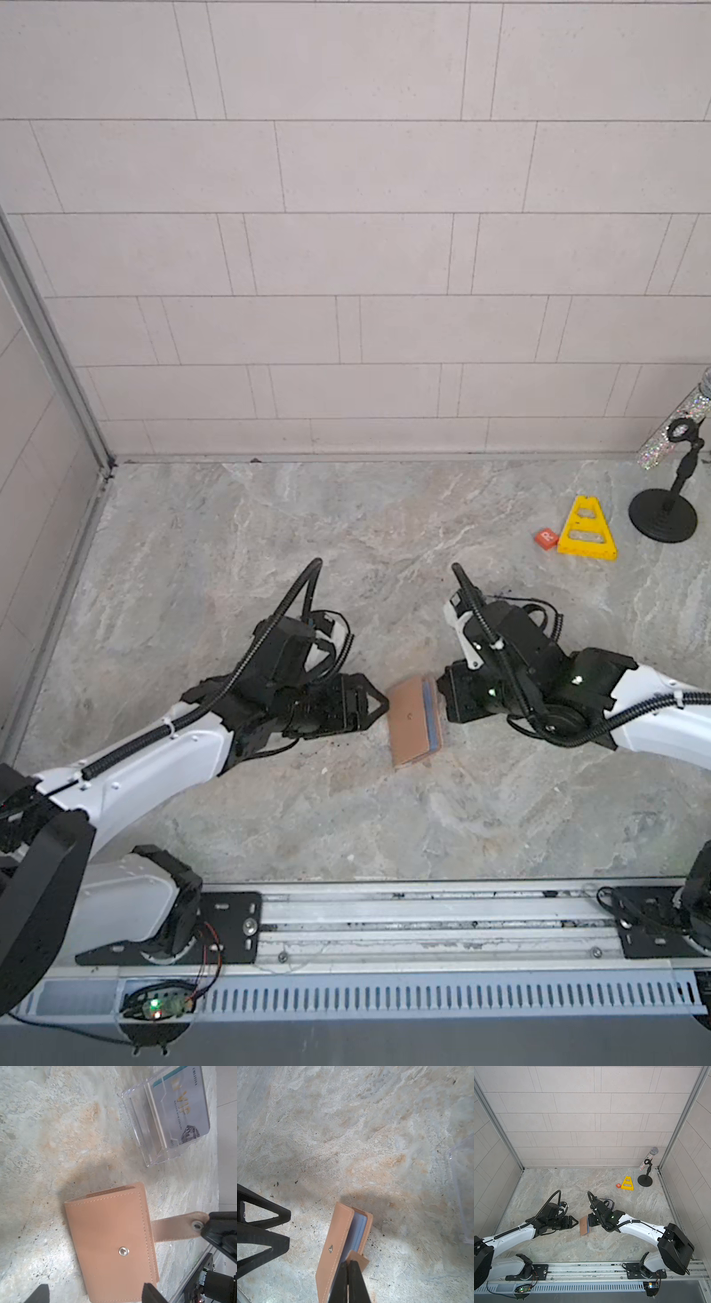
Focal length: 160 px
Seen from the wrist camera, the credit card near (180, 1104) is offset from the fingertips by 12.0 cm right.
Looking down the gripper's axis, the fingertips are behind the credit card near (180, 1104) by 18.5 cm.
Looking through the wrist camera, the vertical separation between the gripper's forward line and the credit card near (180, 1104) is 10.4 cm up.
